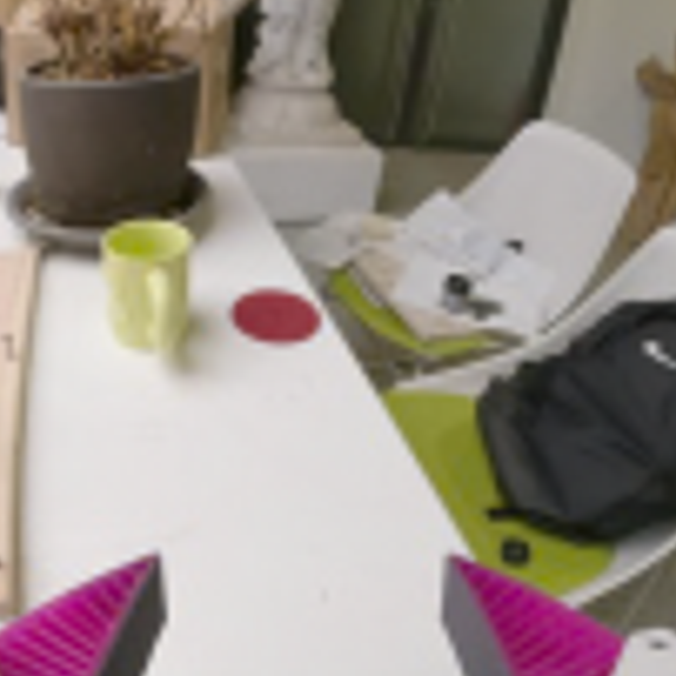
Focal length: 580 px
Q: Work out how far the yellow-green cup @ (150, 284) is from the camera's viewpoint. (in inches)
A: 18.5 inches.
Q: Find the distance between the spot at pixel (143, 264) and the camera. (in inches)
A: 18.3 inches.
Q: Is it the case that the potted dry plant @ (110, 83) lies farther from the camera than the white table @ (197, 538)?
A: Yep.
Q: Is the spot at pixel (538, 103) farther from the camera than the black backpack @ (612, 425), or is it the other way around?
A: The spot at pixel (538, 103).
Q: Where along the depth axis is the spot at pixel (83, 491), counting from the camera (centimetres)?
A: 38.5 centimetres.
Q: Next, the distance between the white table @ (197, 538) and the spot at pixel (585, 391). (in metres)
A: 0.662 metres.
